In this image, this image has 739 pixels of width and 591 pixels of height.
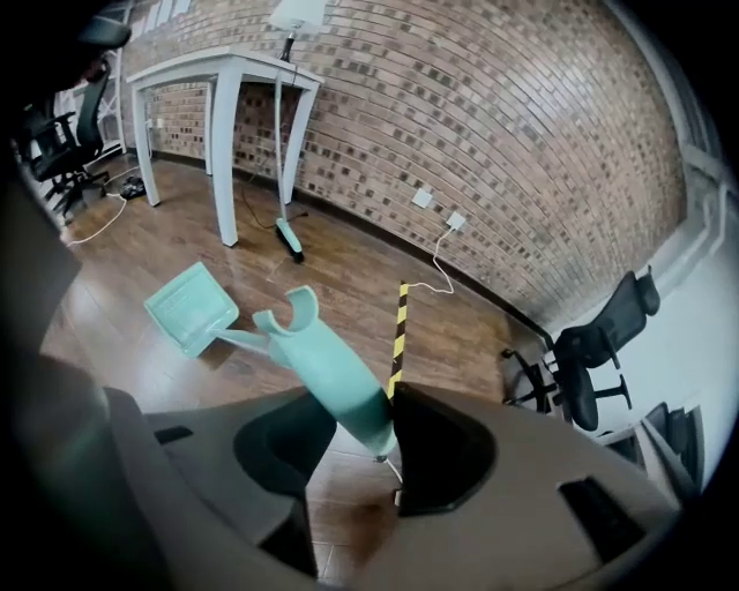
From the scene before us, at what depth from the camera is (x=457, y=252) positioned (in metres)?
1.052

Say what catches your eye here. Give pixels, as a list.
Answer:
- pan (191,305)

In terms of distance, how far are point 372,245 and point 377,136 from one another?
0.602 m

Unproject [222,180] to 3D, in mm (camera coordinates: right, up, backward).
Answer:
(-505, 398, -433)

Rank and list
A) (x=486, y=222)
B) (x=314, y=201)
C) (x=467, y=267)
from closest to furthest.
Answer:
(x=486, y=222) → (x=314, y=201) → (x=467, y=267)

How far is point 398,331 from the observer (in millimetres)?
750

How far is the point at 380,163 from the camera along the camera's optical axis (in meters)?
0.779

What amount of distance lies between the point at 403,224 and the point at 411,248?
178 mm

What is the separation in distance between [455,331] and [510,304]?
0.834 m

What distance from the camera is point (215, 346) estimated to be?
1.414 ft

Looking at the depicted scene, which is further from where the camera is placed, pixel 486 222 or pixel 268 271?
pixel 486 222

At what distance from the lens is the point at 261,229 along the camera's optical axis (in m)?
0.773

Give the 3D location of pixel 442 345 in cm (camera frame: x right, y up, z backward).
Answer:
(37.4, -25.3, -79.7)

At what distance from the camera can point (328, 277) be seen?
77.1cm

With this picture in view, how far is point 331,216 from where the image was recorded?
3.455 ft

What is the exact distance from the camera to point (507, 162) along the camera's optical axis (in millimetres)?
600

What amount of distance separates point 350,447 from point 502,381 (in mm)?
938

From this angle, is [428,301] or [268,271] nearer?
[268,271]
